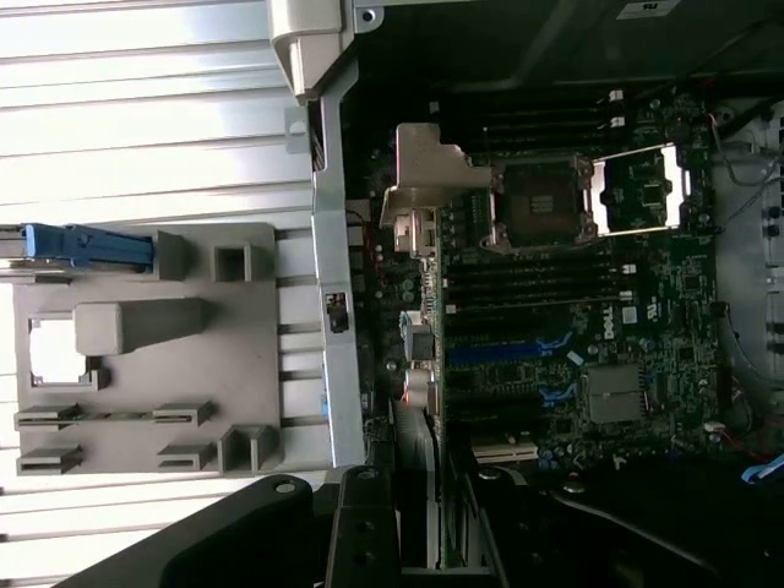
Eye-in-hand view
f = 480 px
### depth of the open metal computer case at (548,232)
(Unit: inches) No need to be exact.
15 in.

